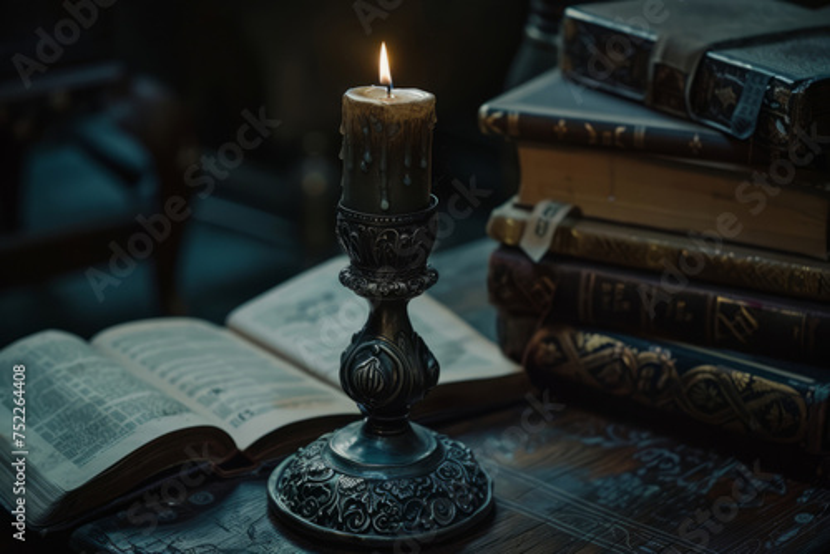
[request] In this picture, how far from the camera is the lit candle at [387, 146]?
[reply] 37.5 inches
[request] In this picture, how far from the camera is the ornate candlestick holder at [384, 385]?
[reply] 39.1 inches
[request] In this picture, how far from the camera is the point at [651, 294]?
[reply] 44.2 inches
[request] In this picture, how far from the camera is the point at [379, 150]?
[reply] 37.6 inches
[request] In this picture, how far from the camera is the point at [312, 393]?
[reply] 44.1 inches
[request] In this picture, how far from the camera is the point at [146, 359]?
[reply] 45.6 inches
